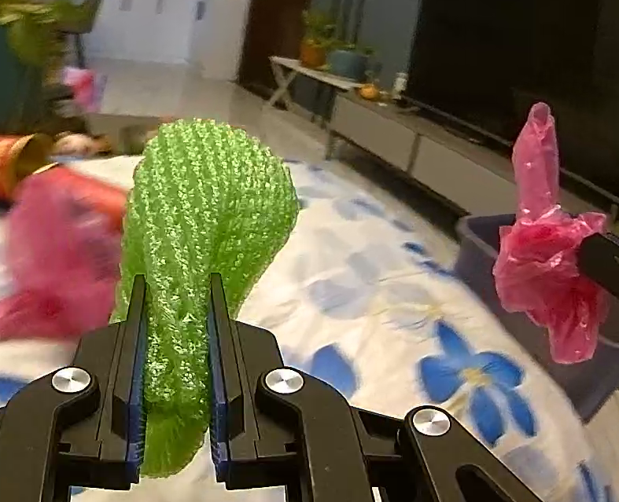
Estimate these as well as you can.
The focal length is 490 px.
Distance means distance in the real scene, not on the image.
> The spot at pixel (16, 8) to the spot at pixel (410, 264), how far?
About 0.549m.
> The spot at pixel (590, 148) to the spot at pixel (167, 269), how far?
About 1.851m.
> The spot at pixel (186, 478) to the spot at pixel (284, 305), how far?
About 0.147m.
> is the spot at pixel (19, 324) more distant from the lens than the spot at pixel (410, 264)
No.
